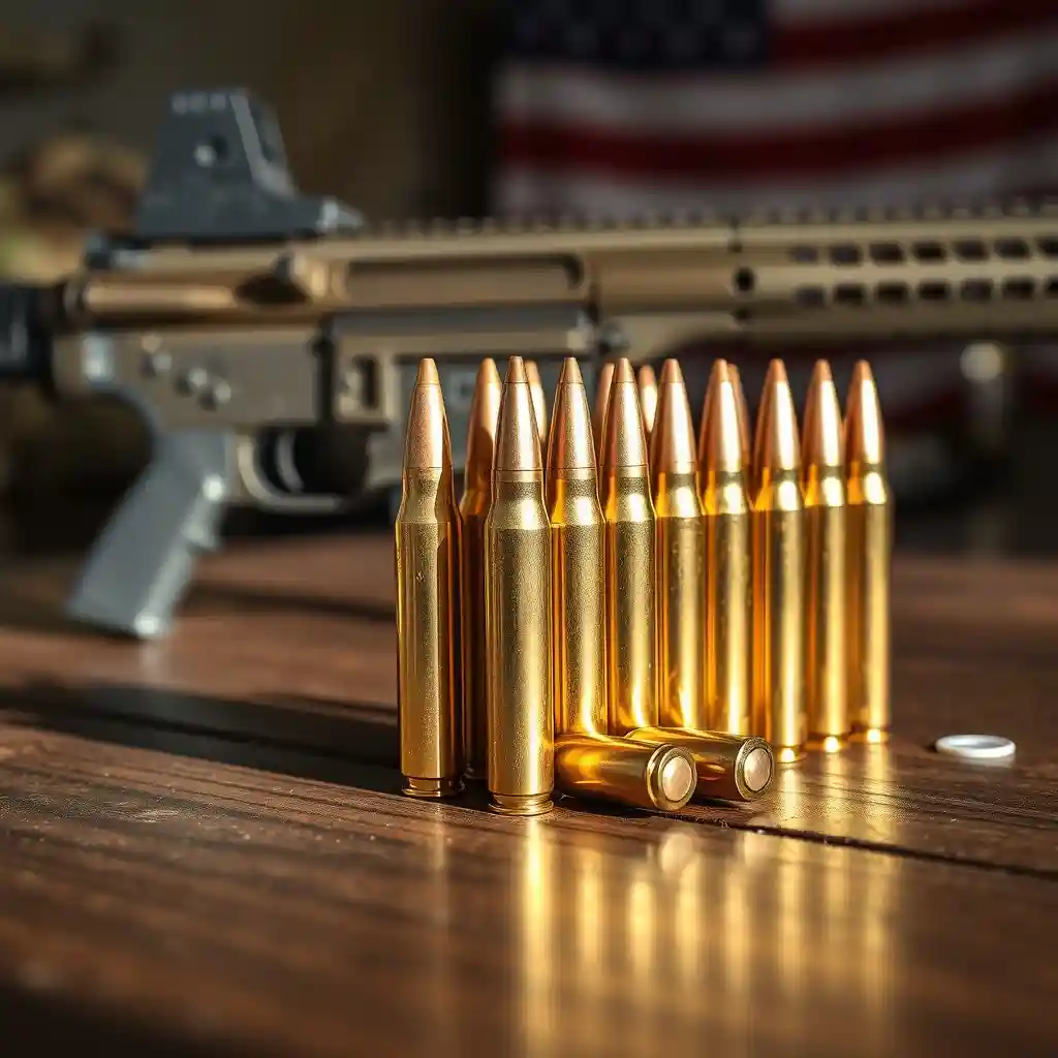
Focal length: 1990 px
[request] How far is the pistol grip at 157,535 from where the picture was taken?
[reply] 84.5 centimeters.
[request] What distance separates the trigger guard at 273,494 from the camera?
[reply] About 86.8 centimeters.
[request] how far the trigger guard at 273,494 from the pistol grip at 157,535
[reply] 5.5 centimeters or so.
